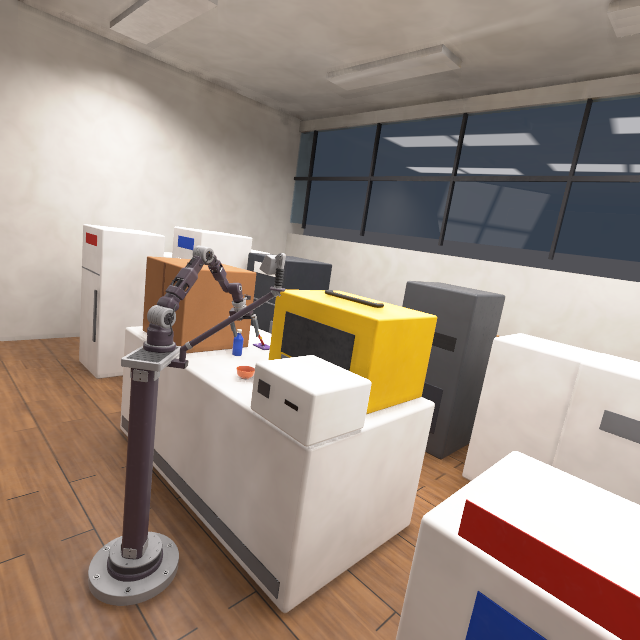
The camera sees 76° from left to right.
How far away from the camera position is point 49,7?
384.1 centimetres

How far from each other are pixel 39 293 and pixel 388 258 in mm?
4067

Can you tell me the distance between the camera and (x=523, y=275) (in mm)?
4145

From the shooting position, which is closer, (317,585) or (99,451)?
(317,585)

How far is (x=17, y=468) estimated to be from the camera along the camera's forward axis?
2.346 m

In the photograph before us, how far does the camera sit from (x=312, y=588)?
5.805ft

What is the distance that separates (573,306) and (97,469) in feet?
13.446

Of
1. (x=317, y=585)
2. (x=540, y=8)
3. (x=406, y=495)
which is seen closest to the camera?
(x=317, y=585)

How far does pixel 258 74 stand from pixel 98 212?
7.996 ft

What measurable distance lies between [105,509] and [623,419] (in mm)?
2811

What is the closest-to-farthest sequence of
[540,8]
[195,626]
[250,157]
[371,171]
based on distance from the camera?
[195,626], [540,8], [371,171], [250,157]

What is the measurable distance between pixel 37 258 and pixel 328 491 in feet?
14.093

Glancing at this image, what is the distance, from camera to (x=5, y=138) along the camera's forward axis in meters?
3.963

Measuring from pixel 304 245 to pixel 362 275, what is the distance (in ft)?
4.163

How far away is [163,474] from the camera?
2.430 m

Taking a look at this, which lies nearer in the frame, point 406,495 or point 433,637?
point 433,637

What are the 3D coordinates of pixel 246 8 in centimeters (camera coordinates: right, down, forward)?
(-60.4, -256.0, 335.9)

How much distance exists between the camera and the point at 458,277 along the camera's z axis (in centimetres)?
463.3

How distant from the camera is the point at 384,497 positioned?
2.037 m

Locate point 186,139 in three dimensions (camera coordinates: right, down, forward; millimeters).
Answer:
(-1691, -2286, 5176)

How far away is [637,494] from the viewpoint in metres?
2.206

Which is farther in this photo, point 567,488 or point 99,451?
point 99,451

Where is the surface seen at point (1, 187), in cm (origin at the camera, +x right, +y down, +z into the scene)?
(-313.9, -130.6, 402.8)
